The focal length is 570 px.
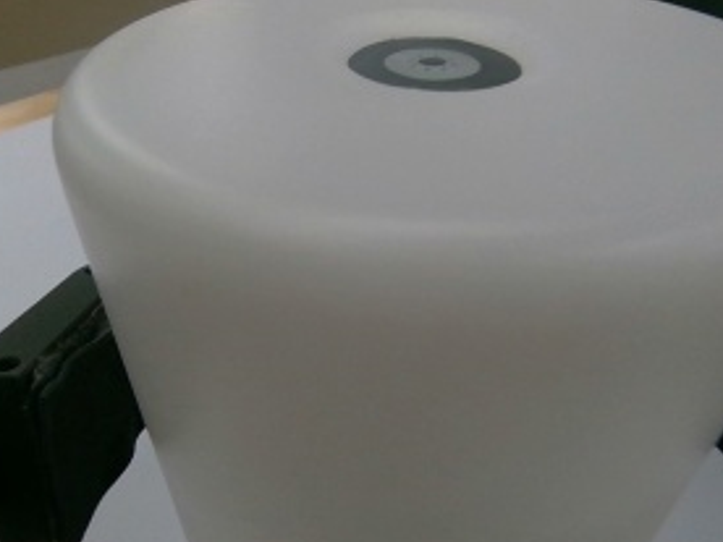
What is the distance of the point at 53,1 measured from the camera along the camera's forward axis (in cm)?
140.1

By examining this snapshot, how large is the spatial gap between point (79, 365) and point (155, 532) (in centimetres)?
11.0

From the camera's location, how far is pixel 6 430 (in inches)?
2.58

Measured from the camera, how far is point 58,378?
6.8 cm

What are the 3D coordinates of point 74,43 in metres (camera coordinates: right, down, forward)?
(-0.765, -0.608, 1.484)

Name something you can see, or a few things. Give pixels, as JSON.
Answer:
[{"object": "cup", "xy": [449, 278]}]

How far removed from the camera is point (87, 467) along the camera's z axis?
0.07 metres

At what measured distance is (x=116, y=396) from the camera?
78 millimetres

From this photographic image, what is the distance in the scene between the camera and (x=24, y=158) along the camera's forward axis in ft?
1.06

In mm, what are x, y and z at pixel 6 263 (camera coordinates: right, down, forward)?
(-160, -4, 251)

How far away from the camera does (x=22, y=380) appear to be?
65 mm

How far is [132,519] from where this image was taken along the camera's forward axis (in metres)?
0.16
